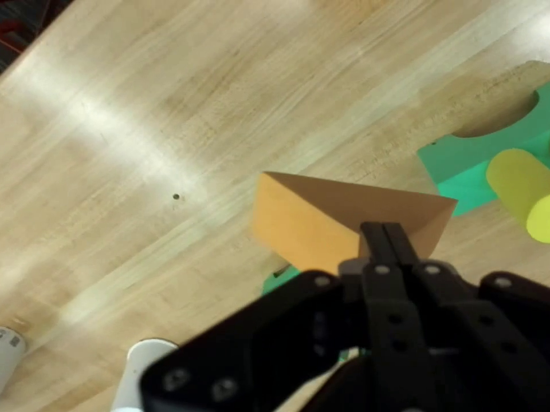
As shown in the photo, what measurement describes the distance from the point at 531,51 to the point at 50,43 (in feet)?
1.359

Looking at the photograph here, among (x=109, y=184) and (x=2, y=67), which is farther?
(x=2, y=67)

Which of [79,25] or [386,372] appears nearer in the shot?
[386,372]

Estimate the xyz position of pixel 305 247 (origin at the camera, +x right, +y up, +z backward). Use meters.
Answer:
(0.015, -0.020, -0.204)

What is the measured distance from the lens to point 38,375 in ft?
1.955

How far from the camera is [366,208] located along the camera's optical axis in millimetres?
198

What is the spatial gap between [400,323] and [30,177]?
0.449m

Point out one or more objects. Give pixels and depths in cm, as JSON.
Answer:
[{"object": "orange block", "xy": [305, 222], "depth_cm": 19.9}]

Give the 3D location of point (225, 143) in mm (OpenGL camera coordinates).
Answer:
(-47, 60, -409)

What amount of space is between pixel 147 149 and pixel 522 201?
329 millimetres

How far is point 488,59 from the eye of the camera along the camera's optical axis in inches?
13.76

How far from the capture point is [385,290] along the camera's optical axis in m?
0.113

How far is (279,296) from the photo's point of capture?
0.111 m

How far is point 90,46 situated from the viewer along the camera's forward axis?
37.7 centimetres

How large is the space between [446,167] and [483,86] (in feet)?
0.290

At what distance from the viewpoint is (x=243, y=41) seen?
1.190ft

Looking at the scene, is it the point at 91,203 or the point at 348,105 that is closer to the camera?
the point at 348,105

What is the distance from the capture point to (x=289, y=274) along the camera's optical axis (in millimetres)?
441
